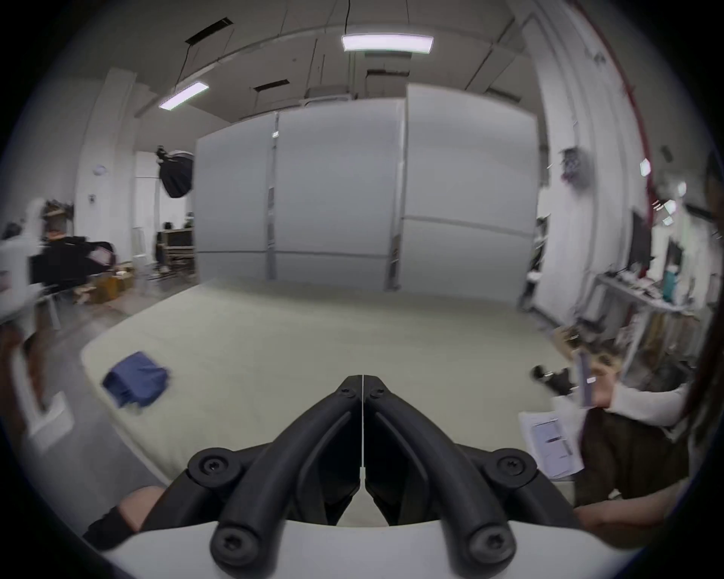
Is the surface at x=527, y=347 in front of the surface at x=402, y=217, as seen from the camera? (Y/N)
Y
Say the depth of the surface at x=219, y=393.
About 433 mm
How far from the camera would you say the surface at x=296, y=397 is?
About 470 mm
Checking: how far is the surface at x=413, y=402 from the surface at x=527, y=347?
About 594 mm
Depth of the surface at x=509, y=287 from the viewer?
About 1546 mm
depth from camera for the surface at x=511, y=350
About 678 mm
